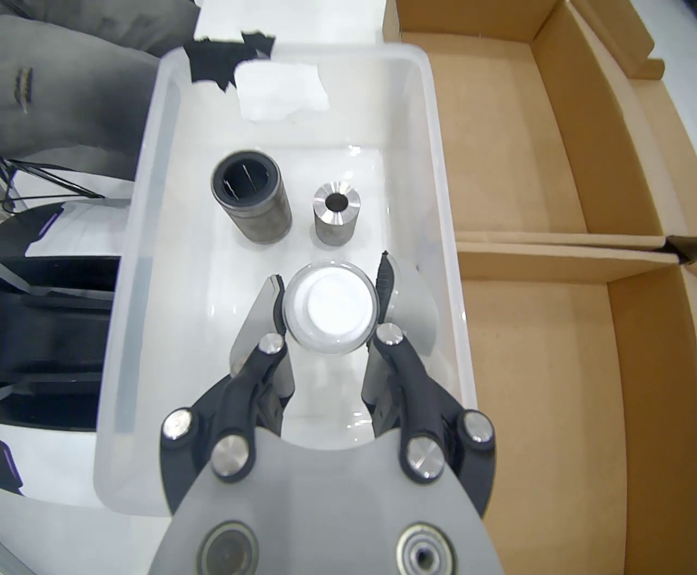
depth reading for point column 489, row 25: 306 millimeters
point column 599, row 89 z distance from camera: 242 millimeters
point column 503, row 493 camera depth: 207 millimeters
closer to camera (point column 416, row 262 vs point column 548, row 378): point column 416, row 262
